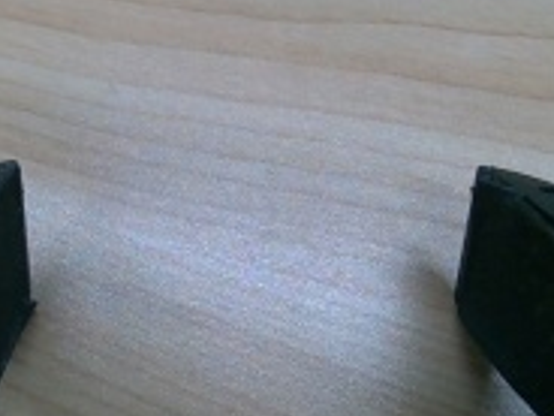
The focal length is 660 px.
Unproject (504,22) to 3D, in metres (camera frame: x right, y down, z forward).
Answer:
(0.046, -0.038, 0.140)

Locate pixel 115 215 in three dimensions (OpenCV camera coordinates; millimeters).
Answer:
(-28, 1, 110)

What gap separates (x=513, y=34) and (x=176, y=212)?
0.079 meters

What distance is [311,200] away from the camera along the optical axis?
116mm

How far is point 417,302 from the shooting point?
110 mm

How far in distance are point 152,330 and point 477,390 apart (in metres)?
0.050

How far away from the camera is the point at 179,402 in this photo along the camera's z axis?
97mm

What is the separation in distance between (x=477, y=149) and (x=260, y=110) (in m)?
0.040

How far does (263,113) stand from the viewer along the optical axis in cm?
12.3

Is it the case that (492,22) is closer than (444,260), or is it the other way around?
(444,260)

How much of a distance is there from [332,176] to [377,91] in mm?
21

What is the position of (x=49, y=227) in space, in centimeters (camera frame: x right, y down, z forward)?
(-3.9, 0.3, 10.7)

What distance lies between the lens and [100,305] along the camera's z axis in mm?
102

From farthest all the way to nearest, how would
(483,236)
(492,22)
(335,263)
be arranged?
(492,22) > (335,263) > (483,236)

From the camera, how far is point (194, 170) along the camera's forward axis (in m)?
0.115

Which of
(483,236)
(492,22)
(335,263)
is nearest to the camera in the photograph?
(483,236)

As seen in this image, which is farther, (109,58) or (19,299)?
(109,58)

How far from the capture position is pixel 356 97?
0.416ft

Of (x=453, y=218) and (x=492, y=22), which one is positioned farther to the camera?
(x=492, y=22)

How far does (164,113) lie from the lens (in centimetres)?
12.0

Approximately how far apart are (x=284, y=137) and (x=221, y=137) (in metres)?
0.012

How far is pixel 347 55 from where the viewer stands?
13.1cm
